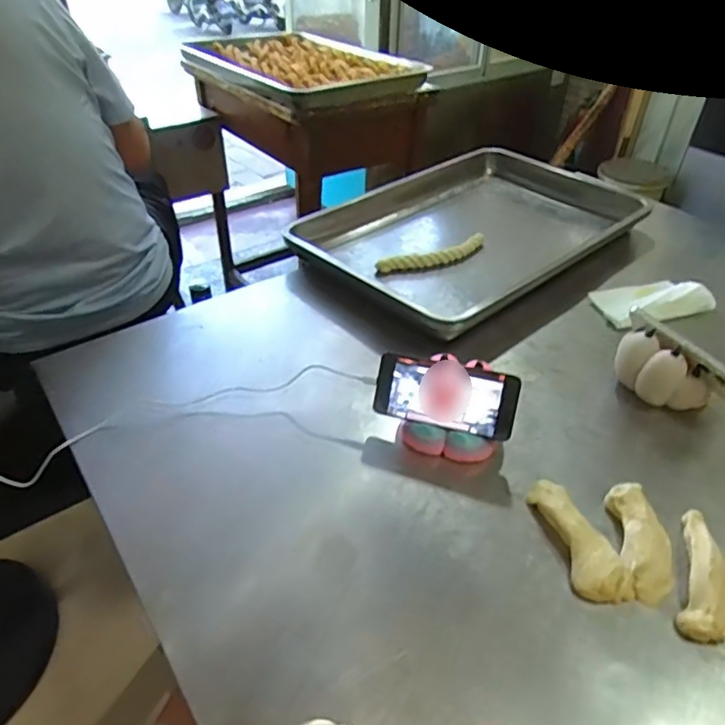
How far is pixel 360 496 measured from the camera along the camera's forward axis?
0.618m

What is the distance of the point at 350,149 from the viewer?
1.349 m

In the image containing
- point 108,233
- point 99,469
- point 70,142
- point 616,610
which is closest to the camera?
point 616,610

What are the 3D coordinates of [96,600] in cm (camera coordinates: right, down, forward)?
(-57.9, 51.8, 122.7)

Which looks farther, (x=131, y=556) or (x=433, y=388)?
(x=433, y=388)

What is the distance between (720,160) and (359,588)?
232.0 centimetres

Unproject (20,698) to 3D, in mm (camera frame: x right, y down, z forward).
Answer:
(-667, 657, 1099)

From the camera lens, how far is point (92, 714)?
3.450ft

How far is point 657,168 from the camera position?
2.373m

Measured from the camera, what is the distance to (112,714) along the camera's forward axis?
105.8 cm

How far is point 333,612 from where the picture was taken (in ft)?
1.688

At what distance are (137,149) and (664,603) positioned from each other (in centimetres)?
111.2

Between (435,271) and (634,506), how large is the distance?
1.769 feet

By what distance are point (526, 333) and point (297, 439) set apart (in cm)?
40.7

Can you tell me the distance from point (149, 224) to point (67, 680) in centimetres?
90.1

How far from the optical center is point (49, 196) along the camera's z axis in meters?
0.914

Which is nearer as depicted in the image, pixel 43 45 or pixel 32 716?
pixel 43 45

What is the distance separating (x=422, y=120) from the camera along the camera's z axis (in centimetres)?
145.2

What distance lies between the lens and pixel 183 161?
1.578 m

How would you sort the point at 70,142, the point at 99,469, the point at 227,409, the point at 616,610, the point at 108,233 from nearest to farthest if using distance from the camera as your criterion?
the point at 616,610, the point at 99,469, the point at 227,409, the point at 70,142, the point at 108,233

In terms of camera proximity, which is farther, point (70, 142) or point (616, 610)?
point (70, 142)

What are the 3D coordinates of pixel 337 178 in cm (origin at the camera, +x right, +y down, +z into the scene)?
(-6.3, -45.3, 138.8)

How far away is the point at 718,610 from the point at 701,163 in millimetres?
2218
